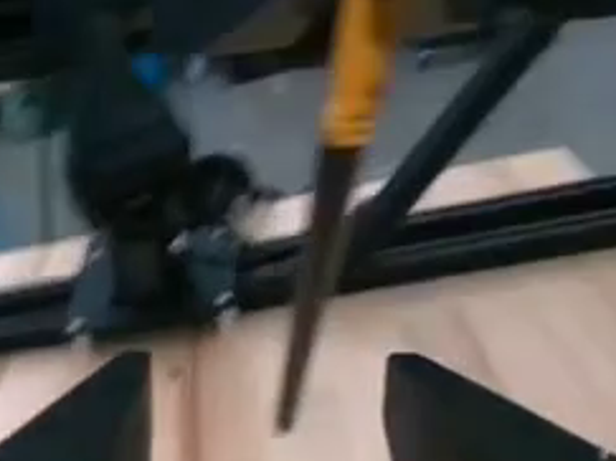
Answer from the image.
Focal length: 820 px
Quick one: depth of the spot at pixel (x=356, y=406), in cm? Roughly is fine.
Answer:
48 centimeters
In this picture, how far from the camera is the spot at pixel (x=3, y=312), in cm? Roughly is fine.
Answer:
62 centimeters
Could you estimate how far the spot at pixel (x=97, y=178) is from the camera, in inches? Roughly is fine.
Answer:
20 inches
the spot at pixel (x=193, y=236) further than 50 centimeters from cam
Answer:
yes
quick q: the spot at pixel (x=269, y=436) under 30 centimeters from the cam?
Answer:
no
